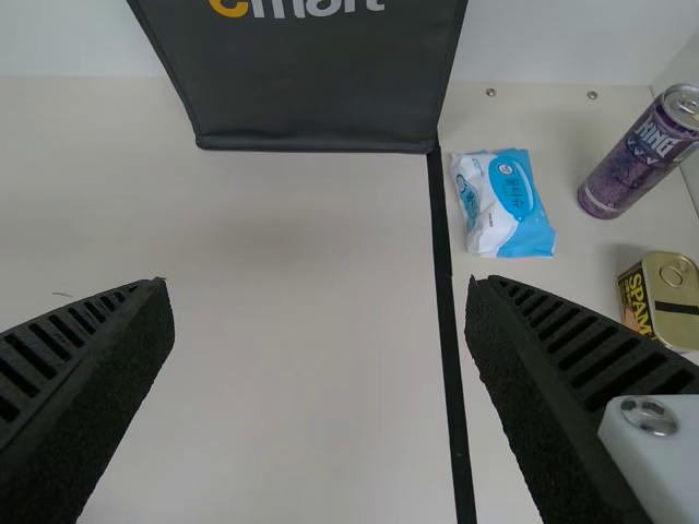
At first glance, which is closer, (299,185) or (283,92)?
(283,92)

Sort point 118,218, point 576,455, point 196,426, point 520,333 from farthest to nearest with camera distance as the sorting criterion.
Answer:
1. point 118,218
2. point 196,426
3. point 520,333
4. point 576,455

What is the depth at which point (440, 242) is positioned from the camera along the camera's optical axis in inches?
19.12

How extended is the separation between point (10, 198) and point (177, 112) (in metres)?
0.221

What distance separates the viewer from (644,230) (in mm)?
499

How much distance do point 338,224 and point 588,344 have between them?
42.0 centimetres

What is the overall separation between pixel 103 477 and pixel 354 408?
23.4 centimetres

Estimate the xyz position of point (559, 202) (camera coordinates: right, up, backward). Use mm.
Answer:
(252, 71, -513)

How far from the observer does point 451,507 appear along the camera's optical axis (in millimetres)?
376

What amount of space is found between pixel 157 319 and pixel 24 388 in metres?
0.033

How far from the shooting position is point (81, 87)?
1.893 feet

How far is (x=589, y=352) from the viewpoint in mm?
82

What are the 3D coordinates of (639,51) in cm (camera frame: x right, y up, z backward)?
(37.3, 27.1, -54.8)

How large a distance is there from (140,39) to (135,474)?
0.502m

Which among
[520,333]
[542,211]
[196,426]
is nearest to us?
[520,333]

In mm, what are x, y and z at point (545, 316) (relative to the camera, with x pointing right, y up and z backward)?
(43, -12, -94)

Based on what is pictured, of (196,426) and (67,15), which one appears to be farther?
(67,15)

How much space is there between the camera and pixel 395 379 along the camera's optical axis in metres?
0.422

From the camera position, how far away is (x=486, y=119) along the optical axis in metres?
0.564

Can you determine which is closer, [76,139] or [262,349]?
[262,349]

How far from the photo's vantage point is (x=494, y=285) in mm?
106

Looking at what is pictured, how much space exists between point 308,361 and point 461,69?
17.10 inches

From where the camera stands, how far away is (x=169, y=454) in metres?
0.391
